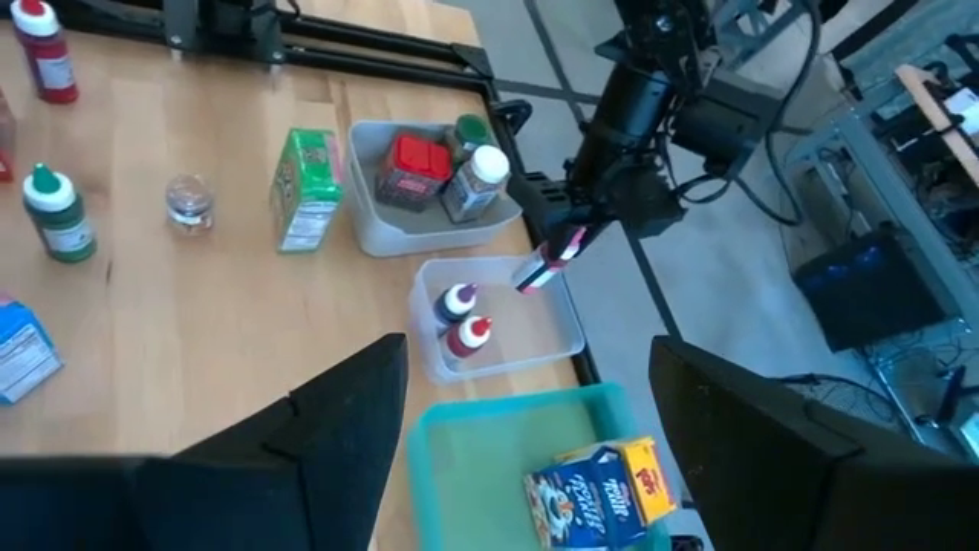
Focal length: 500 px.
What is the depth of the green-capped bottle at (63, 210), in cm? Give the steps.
True size ~ 3.8 cm
Edges: (35, 224), (82, 201)
Size in pixels = sqrt((82 - 35)**2 + (224 - 201)**2) = 52 px
Depth = focal length * true size / size in pixels = 500 * 3.8 / 52 = 36.5 cm
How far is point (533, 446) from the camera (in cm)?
56.2
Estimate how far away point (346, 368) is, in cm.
8.7
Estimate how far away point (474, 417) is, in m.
0.54
